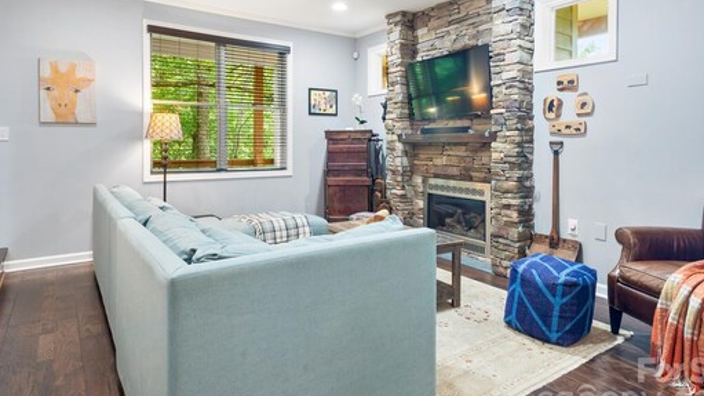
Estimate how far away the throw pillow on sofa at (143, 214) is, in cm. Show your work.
Endpoints: (126, 202), (146, 225)
Physical size ≈ 16.3 cm
Size in pixels = √((146 - 126)² + (225 - 202)²) = 30 px
Focal length ≈ 420 px
Distance from the camera = focal length × physical size / size in pixels = 420 × 16.3 / 30 = 228.2 cm
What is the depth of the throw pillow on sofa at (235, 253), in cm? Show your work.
Endpoints: (191, 256), (268, 245)
Physical size ≈ 25.9 cm
Size in pixels = √((268 - 191)² + (256 - 245)²) = 78 px
Distance from the camera = focal length × physical size / size in pixels = 420 × 25.9 / 78 = 139.5 cm
